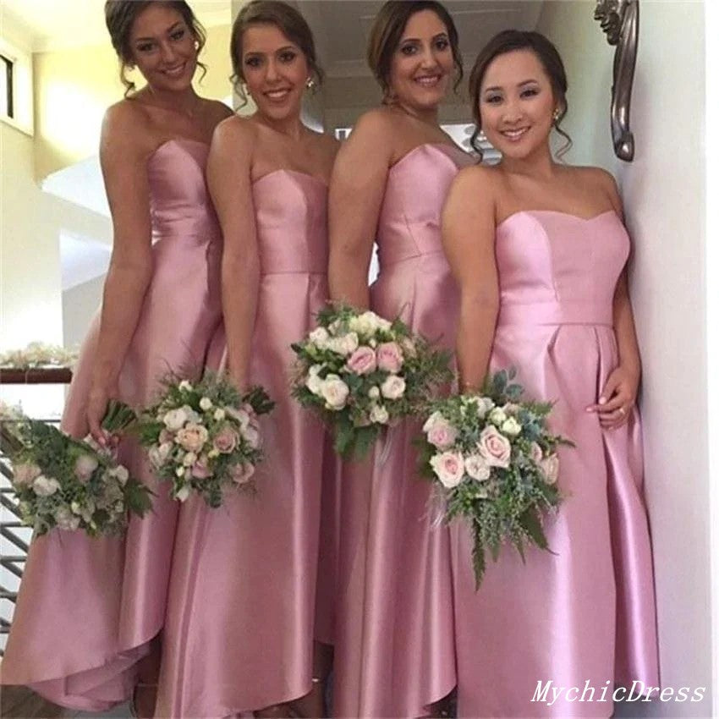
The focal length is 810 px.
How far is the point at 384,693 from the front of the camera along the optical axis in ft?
5.24

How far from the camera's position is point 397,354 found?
57.1 inches

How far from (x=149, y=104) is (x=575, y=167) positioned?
3.10 ft

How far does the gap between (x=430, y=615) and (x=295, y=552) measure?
0.30 m

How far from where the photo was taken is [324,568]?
1818mm

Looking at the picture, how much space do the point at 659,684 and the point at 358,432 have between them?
73 cm

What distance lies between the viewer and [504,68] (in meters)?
1.56

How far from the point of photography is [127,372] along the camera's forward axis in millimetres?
1805

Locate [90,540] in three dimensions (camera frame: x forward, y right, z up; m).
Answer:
(1.79, -0.60, -0.40)

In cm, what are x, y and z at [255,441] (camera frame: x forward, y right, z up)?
(156, -20, -16)

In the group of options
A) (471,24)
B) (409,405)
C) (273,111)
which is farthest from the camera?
(471,24)

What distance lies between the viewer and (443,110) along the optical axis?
8.71 ft

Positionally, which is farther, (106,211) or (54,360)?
(106,211)

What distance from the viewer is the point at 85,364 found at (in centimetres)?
180

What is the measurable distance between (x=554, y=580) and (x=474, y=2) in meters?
1.87

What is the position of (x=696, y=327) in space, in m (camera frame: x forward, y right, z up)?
(1.26, 0.53, 0.05)

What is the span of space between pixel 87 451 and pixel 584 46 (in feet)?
5.07

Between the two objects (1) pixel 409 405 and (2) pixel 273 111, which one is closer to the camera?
(1) pixel 409 405

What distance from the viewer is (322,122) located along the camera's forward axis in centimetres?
268

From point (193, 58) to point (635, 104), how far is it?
97 cm

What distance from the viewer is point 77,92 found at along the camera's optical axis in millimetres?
2613

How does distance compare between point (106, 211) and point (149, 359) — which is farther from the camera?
point (106, 211)

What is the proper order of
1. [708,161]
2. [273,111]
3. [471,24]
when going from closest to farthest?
1. [708,161]
2. [273,111]
3. [471,24]
